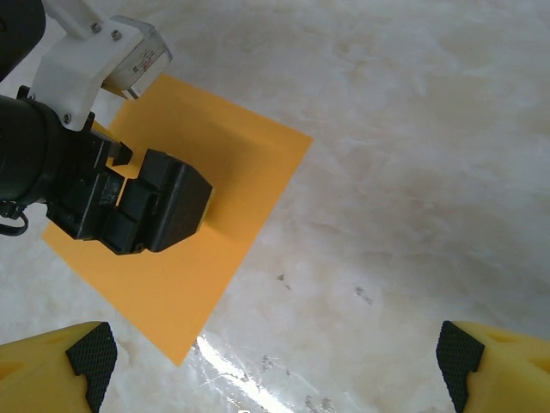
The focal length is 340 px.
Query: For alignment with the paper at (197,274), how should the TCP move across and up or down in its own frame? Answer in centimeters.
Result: 6.0 centimetres to the left, 8.5 centimetres down
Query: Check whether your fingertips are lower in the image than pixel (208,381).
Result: no
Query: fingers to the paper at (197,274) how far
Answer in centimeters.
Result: 17.7 centimetres
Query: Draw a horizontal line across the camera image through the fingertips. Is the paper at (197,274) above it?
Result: yes
